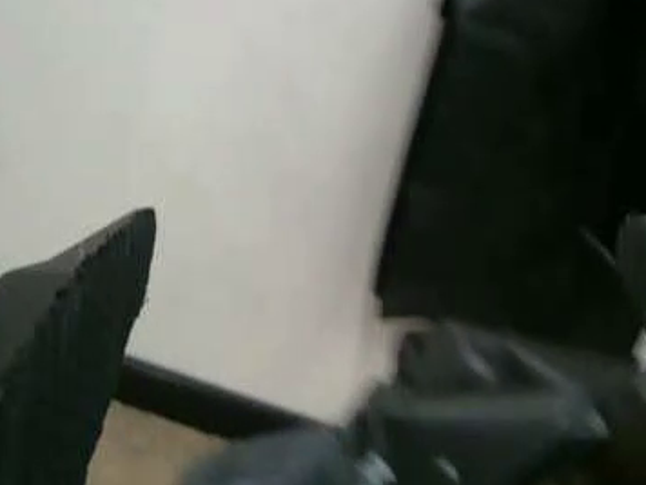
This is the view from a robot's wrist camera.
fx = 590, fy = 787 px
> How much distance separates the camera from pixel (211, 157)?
roughly 58.0 centimeters
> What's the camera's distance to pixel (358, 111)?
roughly 56.6 centimeters
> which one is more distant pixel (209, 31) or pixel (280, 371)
pixel (280, 371)
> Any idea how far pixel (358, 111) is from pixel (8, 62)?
roughly 32.8 centimeters
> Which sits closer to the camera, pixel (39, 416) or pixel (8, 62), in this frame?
pixel (39, 416)
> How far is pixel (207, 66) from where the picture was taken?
roughly 54.8 centimeters
